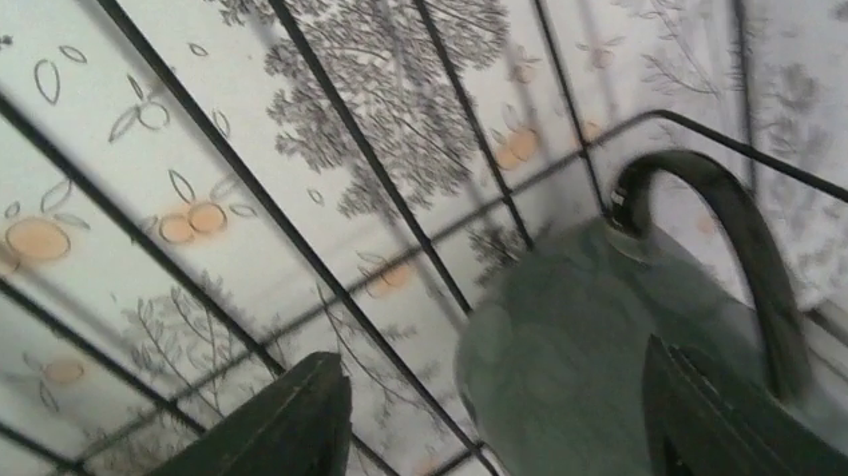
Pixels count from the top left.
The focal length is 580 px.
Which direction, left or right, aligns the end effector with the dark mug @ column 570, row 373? right
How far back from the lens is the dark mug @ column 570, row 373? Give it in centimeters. 14.2
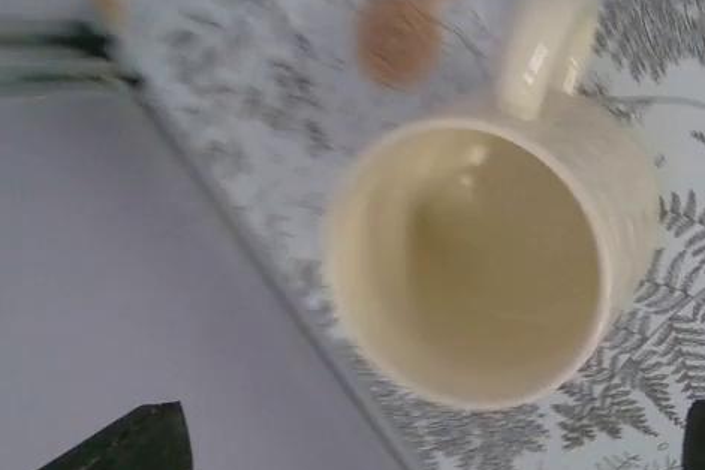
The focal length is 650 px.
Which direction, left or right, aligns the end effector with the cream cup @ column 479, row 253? right
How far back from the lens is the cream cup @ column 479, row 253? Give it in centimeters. 27.8
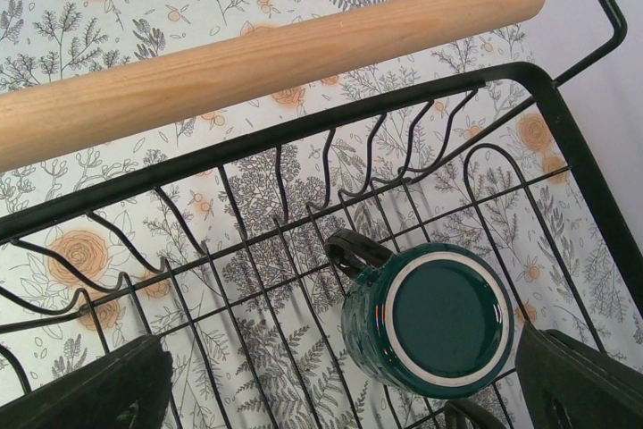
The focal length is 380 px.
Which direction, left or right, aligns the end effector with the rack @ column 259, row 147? left
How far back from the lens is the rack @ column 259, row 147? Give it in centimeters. 16.1
